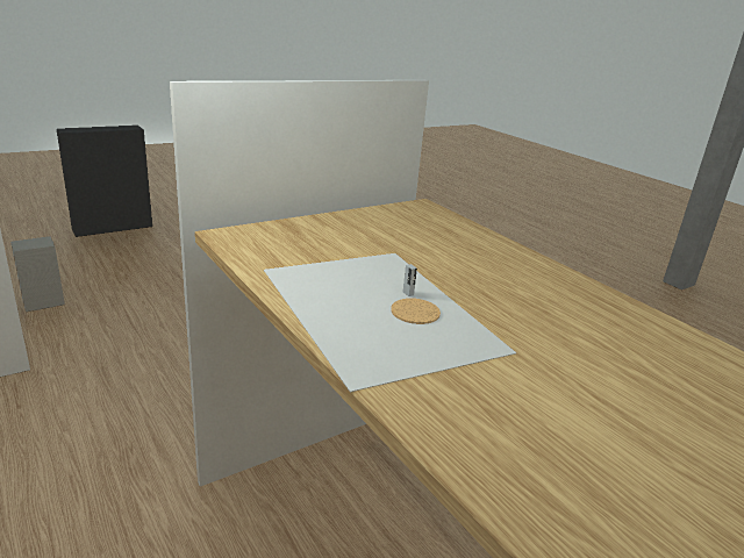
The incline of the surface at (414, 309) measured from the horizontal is 0°.
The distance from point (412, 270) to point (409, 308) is 2.9 inches.
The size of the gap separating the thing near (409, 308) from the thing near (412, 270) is 0.5 inches.
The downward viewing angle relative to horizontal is 26°.
